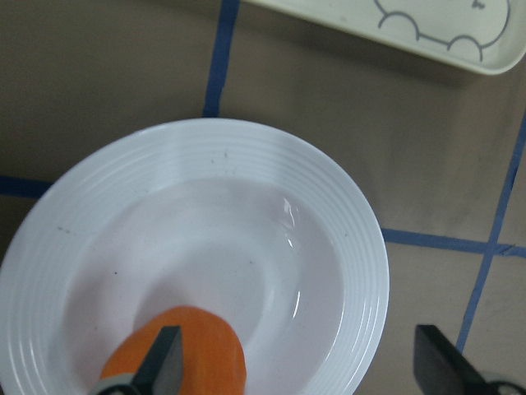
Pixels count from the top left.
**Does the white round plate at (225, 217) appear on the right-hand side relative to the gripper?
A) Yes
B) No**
B

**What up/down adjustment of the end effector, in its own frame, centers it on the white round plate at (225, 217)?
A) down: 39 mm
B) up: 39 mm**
B

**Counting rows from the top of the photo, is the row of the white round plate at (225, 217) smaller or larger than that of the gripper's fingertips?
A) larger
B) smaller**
B

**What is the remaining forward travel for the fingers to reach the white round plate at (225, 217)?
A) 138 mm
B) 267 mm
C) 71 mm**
C

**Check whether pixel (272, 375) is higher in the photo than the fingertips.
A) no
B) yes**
A

